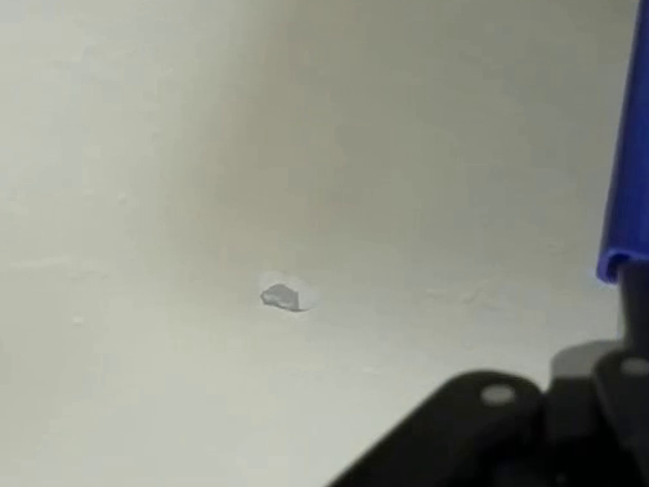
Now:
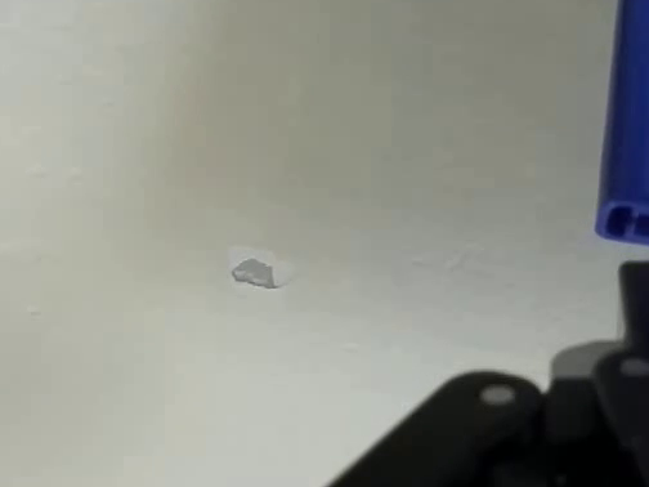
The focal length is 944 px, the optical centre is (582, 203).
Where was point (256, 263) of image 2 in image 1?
[284, 288]
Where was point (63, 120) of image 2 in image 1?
[115, 146]
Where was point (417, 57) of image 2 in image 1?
[444, 102]
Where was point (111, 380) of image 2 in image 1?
[145, 389]
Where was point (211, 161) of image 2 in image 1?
[248, 191]
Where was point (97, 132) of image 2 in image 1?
[145, 158]
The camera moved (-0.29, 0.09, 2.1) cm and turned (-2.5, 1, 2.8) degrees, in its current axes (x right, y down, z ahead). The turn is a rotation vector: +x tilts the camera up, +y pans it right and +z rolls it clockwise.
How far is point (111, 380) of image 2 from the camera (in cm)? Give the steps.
Match in image 1: (145, 389)
Lens distortion: small
Without the rotation = (145, 389) rotated by (2.5, -1, -2.8) degrees = (137, 369)
Disparity in x = 137 - 111 = 26 px
Pixels from centre = 137 - 582 = -445 px
Depth = (focal length * move right - pixels from centre * move ahead) / disparity = (944 * (-0.29) - (-445) * 2.1) / 26 = (-273.76 - (-934.5)) / 26 = 660.74 / 26 = 25.4 cm
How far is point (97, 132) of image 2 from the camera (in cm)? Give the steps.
Match in image 1: (145, 158)
Lens distortion: small
Without the rotation = (145, 158) rotated by (2.5, -1, -2.8) degrees = (121, 138)
Disparity in x = 121 - 97 = 24 px
Pixels from centre = 121 - 582 = -461 px
Depth = (focal length * move right - pixels from centre * move ahead) / disparity = (944 * (-0.29) - (-461) * 2.1) / 24 = (-273.76 - (-968.1)) / 24 = 694.34 / 24 = 28.9 cm
